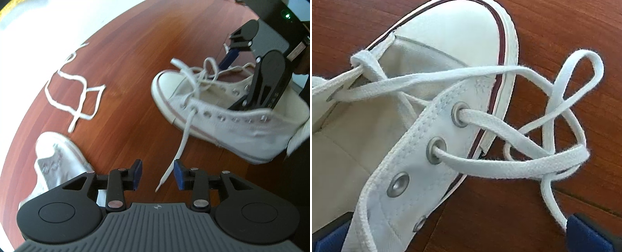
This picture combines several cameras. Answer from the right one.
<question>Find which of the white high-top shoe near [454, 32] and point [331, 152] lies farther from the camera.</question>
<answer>white high-top shoe near [454, 32]</answer>
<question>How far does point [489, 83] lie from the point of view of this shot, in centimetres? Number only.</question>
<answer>16.0</answer>
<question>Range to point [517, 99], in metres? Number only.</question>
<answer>0.208</answer>
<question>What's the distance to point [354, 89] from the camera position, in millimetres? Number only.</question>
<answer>134</answer>
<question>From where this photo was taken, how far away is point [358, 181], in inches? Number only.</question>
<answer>5.7</answer>
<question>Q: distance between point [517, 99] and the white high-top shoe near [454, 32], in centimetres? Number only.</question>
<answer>6.1</answer>
